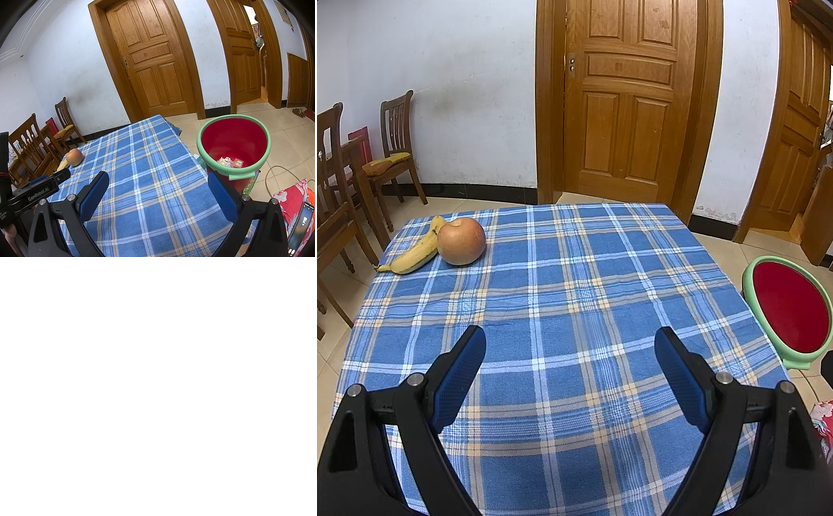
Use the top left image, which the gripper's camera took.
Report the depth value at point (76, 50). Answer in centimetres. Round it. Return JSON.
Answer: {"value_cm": 102}
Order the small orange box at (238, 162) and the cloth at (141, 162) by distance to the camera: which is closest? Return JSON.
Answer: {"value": "cloth"}
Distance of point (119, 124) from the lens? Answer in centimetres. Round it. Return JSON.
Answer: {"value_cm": 167}
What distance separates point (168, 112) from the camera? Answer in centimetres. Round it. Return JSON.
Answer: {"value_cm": 169}
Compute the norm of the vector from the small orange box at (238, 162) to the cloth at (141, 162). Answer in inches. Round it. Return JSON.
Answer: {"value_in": 16}
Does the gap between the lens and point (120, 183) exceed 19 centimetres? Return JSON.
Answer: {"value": true}
